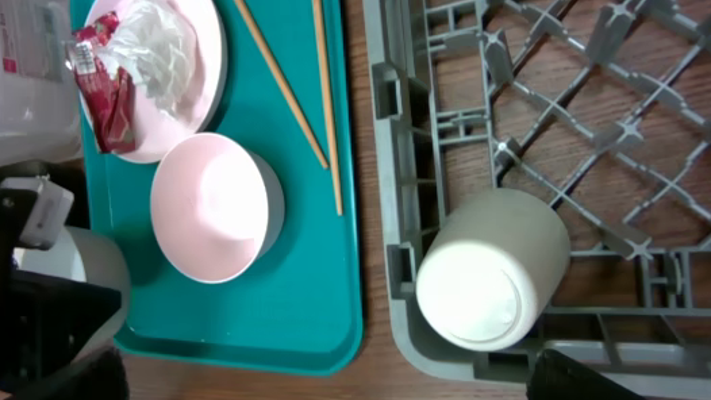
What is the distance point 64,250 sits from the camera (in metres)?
0.328

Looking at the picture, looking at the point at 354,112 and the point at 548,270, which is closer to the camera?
the point at 548,270

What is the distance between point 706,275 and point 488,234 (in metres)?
0.152

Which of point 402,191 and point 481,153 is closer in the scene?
point 402,191

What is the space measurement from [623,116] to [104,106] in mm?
425

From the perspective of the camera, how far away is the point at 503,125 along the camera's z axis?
30.3 cm

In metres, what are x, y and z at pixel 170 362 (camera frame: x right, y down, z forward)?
(-0.189, 0.167, 0.431)

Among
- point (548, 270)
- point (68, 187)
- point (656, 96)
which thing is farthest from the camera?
point (68, 187)

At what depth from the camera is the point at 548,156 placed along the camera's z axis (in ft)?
0.965

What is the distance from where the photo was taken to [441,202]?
30.7 cm

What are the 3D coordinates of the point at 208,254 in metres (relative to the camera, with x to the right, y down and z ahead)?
(-0.127, 0.048, 0.372)

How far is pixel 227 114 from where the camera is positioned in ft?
1.270

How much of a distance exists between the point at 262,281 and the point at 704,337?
0.305m

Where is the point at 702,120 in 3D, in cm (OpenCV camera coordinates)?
(18.8, -4.3, 25.1)

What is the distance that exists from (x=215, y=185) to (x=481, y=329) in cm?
26.4

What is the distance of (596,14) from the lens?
279 mm

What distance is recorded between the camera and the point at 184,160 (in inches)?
14.18

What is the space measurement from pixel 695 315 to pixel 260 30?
0.360 metres

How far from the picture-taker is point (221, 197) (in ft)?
1.258

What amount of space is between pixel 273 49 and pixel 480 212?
0.233 m

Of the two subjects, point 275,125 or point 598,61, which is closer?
point 598,61

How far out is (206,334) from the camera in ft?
1.340

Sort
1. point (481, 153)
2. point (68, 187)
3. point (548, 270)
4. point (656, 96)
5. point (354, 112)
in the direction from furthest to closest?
1. point (68, 187)
2. point (354, 112)
3. point (481, 153)
4. point (656, 96)
5. point (548, 270)
